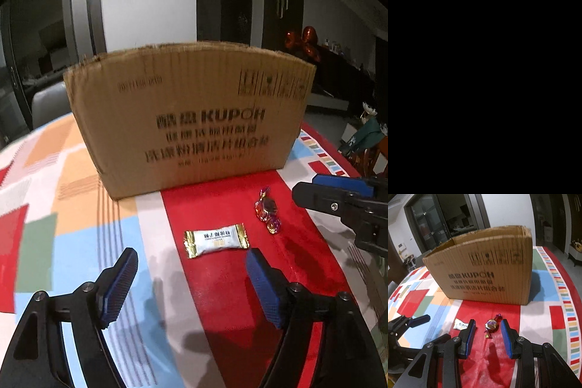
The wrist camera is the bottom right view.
Query: The candy located at 491,325 is how far from the camera?
Result: Approximately 16.8 cm
Query: How far from the camera would you say point 456,304 is?
Result: Approximately 25.2 cm
Query: What's the range from the camera to point 446,286?
Result: Approximately 22.6 cm
Query: need distance point 419,335 to the candy located at 491,325
Result: Approximately 22.3 cm
Query: In this picture, how far from the camera is point 442,276?
Result: Approximately 19.9 cm
